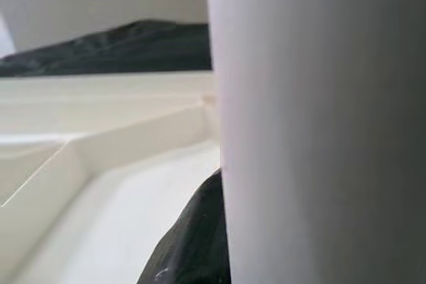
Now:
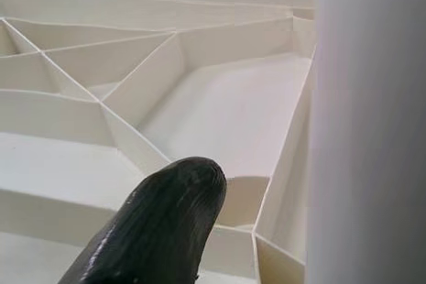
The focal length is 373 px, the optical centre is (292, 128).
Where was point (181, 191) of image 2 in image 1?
on the gripper
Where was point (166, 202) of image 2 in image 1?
on the gripper
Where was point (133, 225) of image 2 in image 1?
on the gripper
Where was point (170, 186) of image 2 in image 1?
on the gripper
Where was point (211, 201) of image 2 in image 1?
on the gripper
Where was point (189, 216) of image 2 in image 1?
on the gripper
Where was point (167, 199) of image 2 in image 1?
on the gripper
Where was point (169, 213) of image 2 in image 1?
on the gripper
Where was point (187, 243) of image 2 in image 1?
on the gripper
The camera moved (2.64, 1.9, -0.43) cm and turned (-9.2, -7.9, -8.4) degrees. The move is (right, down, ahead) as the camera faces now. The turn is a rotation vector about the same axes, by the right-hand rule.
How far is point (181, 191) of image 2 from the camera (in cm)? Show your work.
Same point in image 1: it moves with the camera, so can't triangulate
Depth by eye ~ 7.7 cm
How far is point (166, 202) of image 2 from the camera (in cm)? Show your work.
Same point in image 1: it moves with the camera, so can't triangulate
Depth by eye ~ 7.1 cm
